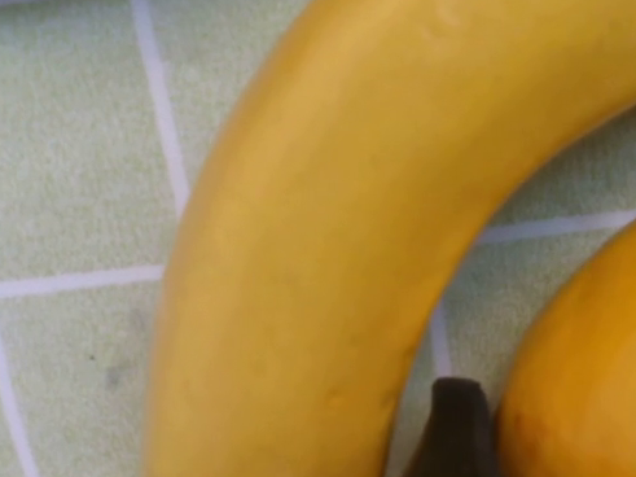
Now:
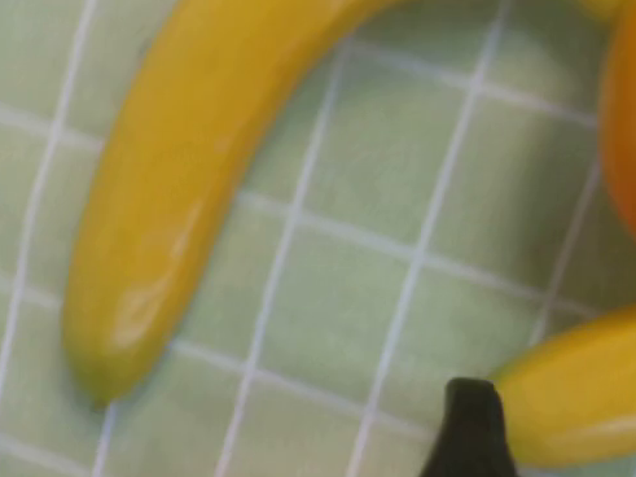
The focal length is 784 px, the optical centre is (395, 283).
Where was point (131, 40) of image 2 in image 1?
[98, 338]
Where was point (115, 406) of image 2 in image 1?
out of view
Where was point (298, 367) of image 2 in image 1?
out of view
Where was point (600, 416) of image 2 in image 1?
out of view
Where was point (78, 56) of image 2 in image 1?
[28, 391]
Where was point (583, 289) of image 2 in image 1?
out of view
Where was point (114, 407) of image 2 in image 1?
out of view
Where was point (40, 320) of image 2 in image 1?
out of view
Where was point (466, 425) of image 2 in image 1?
on the gripper
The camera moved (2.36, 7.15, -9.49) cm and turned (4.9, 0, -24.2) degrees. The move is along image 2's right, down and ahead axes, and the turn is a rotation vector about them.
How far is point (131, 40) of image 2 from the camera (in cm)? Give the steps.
Match in image 1: (98, 338)
Lens distortion: small
Corrected for the turn = (98, 338) rotated by (-4.9, 0, 24.2) degrees = (87, 276)
Shift in y = 276 - 40 = 236 px
Pixels from centre = 276 - 283 = -7 px
Depth = (focal length * move down - pixels from centre * move ahead) / shift = (784 * 7.15 - (-7) * (-9.49)) / 236 = (5605.6 - 66.43) / 236 = 5539.17 / 236 = 23.5 cm
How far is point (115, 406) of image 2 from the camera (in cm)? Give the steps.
Match in image 1: out of view, so can't triangulate
Depth ≈ 25.1 cm
